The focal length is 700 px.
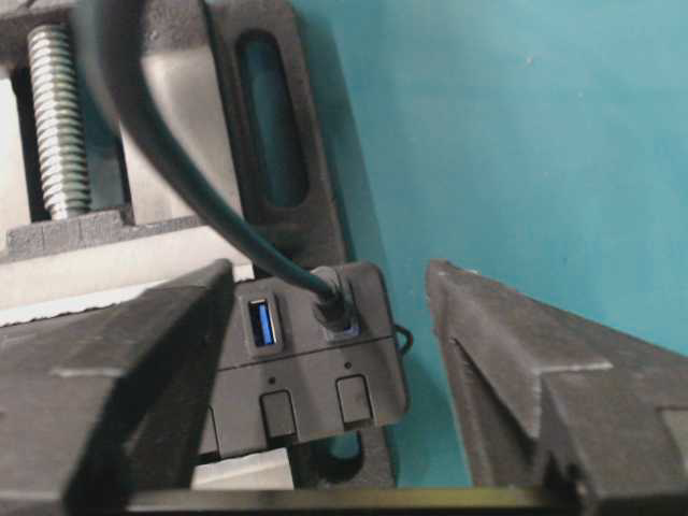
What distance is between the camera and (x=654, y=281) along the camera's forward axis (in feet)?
0.823

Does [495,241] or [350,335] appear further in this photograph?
[495,241]

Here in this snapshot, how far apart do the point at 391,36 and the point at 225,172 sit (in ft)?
0.304

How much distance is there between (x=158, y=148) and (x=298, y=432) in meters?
0.131

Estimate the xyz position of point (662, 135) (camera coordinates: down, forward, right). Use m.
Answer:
(-0.049, 0.262, 0.122)

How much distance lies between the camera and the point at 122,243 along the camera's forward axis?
0.191 meters

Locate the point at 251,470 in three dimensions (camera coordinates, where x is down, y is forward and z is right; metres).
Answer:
(0.053, 0.179, -0.023)

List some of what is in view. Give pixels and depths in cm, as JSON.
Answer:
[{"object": "USB", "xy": [335, 311], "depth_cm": 16.6}]

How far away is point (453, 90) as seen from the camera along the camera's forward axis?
0.263m

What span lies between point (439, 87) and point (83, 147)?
0.130 m

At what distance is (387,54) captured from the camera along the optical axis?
0.266 metres

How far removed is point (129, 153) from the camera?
0.731 ft

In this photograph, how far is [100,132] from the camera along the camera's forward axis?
0.253 metres

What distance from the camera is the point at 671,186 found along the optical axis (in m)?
0.258

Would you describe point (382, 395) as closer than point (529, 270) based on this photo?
Yes

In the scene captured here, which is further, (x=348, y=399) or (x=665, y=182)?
(x=665, y=182)

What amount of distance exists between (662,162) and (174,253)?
0.601 ft

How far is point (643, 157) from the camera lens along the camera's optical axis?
0.260m
